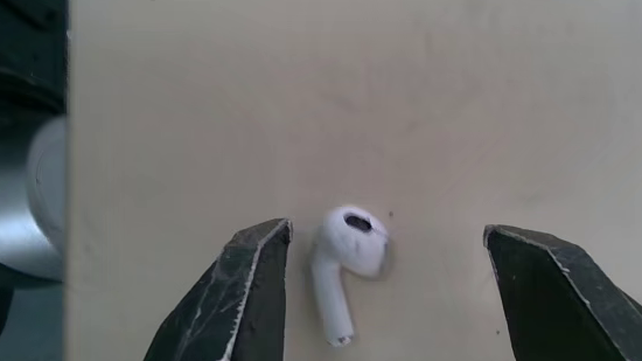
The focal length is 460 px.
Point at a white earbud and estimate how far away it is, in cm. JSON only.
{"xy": [351, 240], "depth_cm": 10.3}
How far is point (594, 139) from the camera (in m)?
0.110
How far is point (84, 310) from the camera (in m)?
0.099
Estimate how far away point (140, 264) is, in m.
0.101
